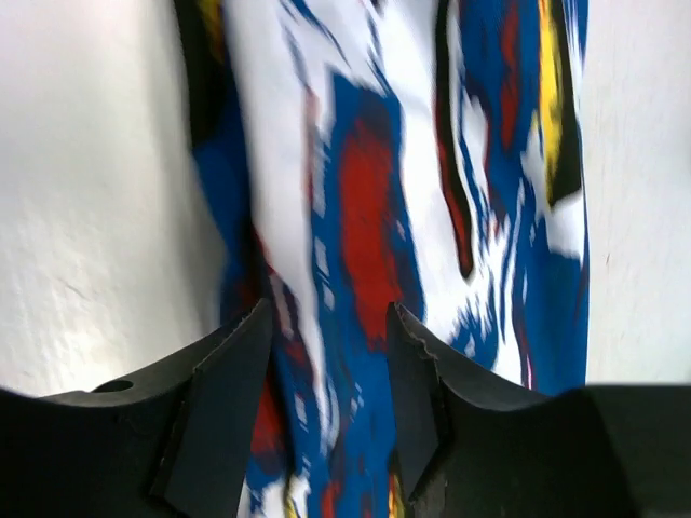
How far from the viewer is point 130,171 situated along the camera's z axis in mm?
190

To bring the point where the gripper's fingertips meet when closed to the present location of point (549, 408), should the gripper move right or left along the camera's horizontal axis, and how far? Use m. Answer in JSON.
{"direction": "right", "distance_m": 0.026}

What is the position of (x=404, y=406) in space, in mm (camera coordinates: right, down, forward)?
(16, 37, 110)

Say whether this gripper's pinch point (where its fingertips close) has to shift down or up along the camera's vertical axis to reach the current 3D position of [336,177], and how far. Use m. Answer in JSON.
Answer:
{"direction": "up", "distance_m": 0.058}

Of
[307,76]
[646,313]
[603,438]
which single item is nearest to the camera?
[603,438]

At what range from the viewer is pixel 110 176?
18.7 cm

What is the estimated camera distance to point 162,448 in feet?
0.200

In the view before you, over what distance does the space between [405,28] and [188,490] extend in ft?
0.690

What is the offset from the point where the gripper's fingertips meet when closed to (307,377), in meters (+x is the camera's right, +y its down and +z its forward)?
(-0.013, 0.040, 0.064)

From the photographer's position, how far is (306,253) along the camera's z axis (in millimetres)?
200

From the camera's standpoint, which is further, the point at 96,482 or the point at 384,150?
the point at 384,150

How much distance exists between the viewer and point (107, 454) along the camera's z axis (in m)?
0.052

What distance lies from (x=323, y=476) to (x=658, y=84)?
0.357 m

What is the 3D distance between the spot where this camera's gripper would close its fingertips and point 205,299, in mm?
87

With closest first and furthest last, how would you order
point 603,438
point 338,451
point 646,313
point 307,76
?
1. point 603,438
2. point 307,76
3. point 338,451
4. point 646,313

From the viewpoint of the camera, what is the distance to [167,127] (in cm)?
19.3

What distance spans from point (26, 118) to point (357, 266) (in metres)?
0.157

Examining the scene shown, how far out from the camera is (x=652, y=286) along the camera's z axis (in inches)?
13.46

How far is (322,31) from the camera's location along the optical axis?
0.184 metres

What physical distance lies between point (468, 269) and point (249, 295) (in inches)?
5.07

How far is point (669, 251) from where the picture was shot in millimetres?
344

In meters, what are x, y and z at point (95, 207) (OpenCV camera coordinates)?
(-0.111, -0.025, 0.187)

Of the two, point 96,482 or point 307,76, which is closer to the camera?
point 96,482

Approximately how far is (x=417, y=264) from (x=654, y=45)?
0.825ft

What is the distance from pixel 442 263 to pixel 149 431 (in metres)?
0.202

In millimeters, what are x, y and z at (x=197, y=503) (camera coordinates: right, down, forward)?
(-28, 45, 79)

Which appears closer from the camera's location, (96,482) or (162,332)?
(96,482)
